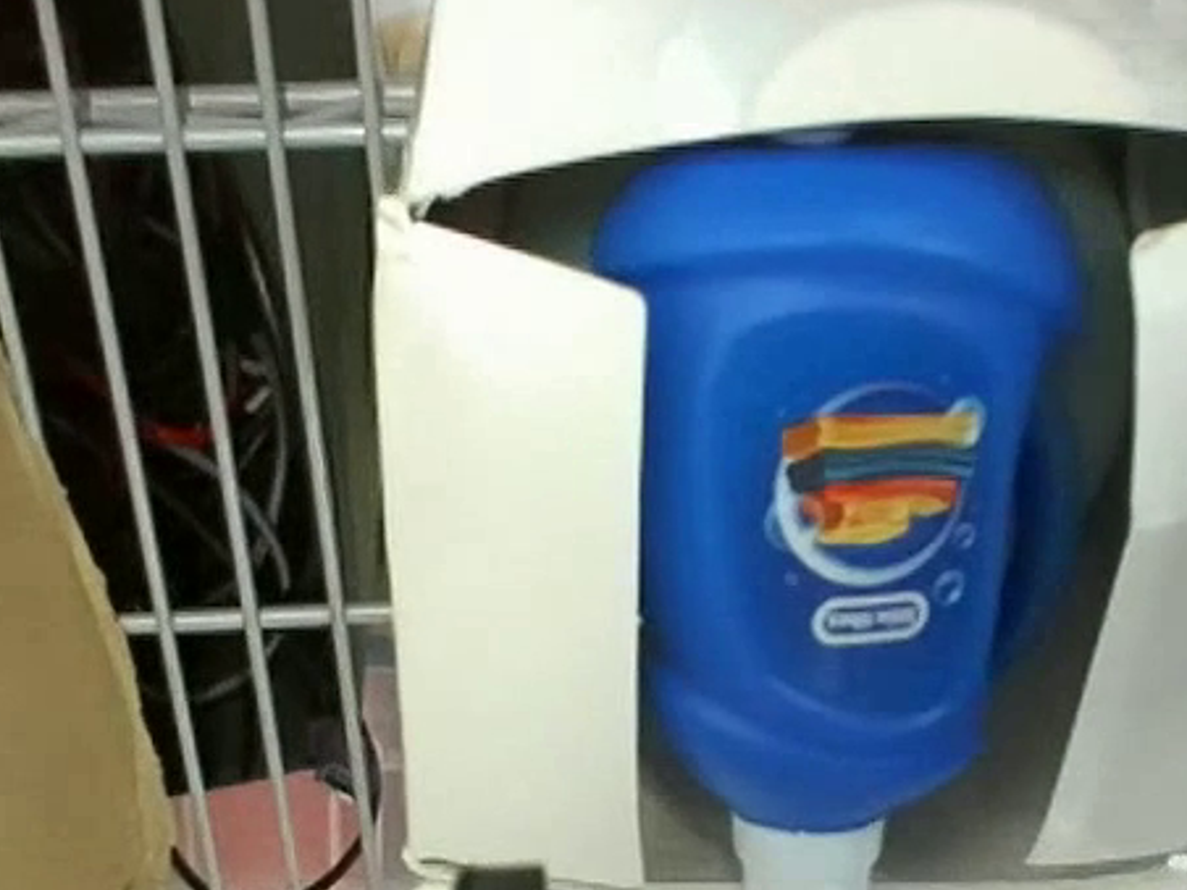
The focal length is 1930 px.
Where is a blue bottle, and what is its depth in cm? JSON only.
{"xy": [849, 389], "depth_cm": 26.6}
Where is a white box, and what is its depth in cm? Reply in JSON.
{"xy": [508, 550], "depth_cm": 28.5}
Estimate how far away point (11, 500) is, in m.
0.41
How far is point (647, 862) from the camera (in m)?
0.34
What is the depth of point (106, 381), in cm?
42.1
